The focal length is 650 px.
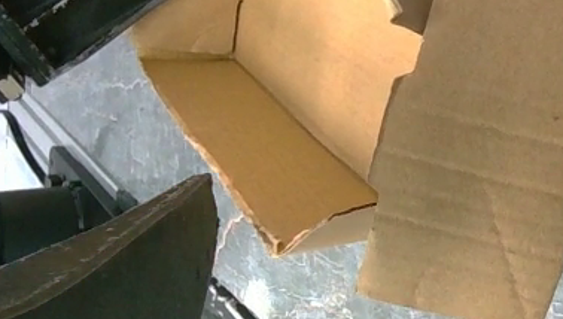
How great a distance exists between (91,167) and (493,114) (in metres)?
0.46

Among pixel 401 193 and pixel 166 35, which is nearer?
pixel 401 193

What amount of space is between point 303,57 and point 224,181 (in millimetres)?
74

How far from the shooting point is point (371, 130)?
22.5cm

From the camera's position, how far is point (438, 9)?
0.13 meters

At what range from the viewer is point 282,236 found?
0.19 metres

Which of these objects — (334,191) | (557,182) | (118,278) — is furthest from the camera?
(334,191)

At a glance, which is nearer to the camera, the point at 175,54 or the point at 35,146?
the point at 175,54

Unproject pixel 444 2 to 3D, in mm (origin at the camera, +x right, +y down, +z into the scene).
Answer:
(33, -32, 126)

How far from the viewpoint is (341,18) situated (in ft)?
0.79

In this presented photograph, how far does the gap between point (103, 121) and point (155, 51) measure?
0.712 feet

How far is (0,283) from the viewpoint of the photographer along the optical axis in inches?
3.73

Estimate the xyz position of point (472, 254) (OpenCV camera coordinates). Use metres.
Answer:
(0.044, 0.022, 0.145)

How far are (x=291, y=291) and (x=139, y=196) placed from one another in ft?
0.63

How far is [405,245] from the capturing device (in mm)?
148

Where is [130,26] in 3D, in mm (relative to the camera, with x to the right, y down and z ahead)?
(-66, -60, 303)

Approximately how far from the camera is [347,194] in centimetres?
21.6

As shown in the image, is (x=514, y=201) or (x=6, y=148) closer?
(x=514, y=201)

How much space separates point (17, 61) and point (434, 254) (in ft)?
0.68

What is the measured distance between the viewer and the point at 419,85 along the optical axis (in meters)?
0.13

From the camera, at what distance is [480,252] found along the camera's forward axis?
5.69 inches

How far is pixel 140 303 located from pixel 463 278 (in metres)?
0.07

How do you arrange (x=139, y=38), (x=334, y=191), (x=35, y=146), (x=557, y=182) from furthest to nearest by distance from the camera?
(x=35, y=146) → (x=139, y=38) → (x=334, y=191) → (x=557, y=182)
